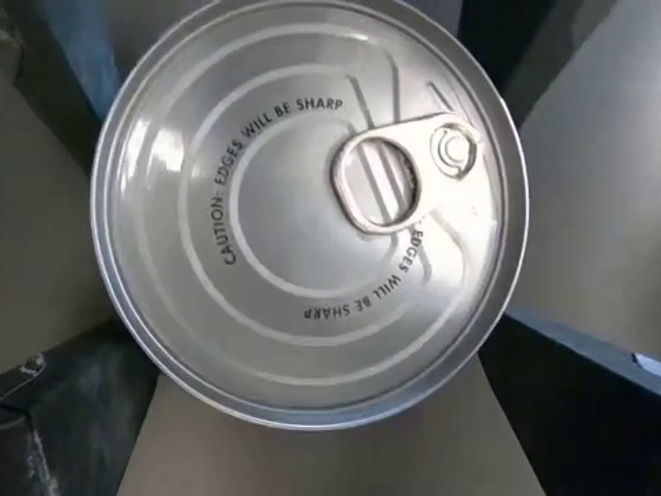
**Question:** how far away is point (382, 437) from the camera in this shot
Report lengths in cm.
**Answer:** 15.2

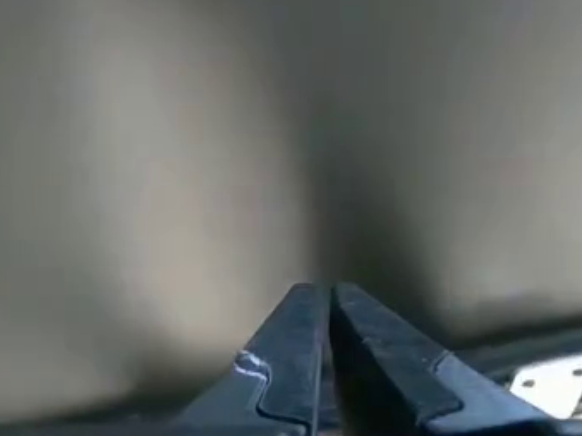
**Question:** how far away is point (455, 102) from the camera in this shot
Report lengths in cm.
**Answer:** 20.9

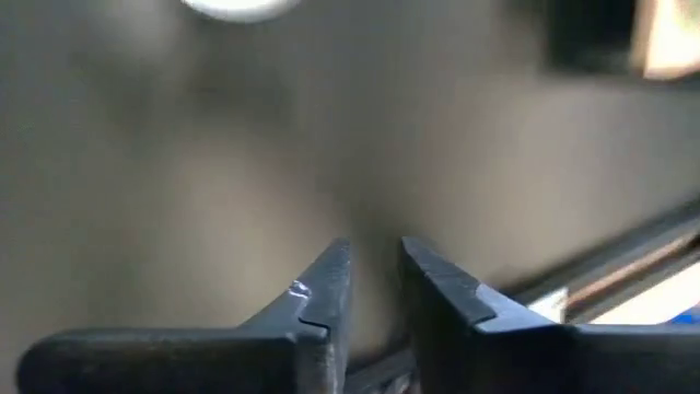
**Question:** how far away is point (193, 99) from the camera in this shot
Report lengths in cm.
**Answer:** 18.9

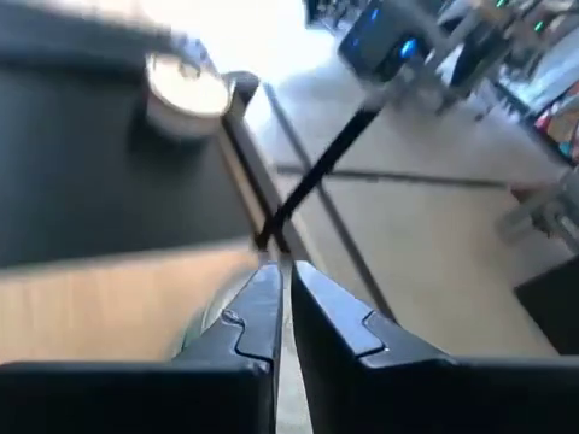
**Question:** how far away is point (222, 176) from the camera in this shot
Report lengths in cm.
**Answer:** 37.2

